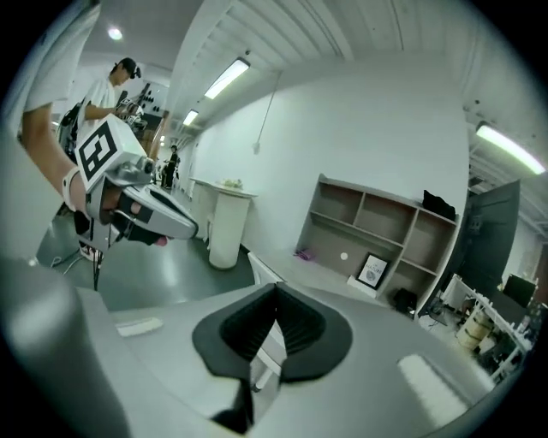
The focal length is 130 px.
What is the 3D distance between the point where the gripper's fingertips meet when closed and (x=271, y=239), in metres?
1.164

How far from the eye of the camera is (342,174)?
830 millimetres

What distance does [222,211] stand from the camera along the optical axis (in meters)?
1.047

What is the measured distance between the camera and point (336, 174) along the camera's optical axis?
860 millimetres

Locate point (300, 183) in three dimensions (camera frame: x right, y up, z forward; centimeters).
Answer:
(23.6, 30.5, 106.0)

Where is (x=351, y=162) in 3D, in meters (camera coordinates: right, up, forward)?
(0.549, 0.397, 0.785)

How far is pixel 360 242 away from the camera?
745 mm

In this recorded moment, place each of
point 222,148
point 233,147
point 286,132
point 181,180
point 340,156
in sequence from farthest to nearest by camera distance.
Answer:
1. point 181,180
2. point 222,148
3. point 233,147
4. point 286,132
5. point 340,156

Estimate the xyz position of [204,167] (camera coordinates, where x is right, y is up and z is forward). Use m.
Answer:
(-1.662, 1.262, 2.788)

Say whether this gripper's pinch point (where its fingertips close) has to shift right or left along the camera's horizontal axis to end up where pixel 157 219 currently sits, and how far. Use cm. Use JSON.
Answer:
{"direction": "left", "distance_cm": 11.6}

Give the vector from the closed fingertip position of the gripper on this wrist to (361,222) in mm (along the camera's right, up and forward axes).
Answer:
(574, 31, 627)

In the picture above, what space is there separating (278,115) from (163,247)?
1948 mm

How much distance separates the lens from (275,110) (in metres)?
1.290

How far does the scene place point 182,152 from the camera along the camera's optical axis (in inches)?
203.29

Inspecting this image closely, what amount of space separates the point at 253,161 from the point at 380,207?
138.1cm

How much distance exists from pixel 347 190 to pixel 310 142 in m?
0.552

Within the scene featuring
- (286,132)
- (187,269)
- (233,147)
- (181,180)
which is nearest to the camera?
(187,269)

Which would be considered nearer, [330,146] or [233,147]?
[330,146]

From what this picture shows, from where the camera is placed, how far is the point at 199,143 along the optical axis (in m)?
3.380

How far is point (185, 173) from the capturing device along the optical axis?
4.395 m

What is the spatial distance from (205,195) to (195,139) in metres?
4.171

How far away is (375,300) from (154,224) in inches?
37.11

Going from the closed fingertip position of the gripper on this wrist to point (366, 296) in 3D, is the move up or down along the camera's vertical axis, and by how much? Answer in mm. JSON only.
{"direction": "down", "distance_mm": 387}

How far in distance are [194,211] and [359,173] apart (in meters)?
1.739

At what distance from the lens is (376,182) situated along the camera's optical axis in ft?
2.244

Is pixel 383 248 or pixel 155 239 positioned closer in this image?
pixel 155 239

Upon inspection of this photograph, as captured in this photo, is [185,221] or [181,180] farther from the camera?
[181,180]
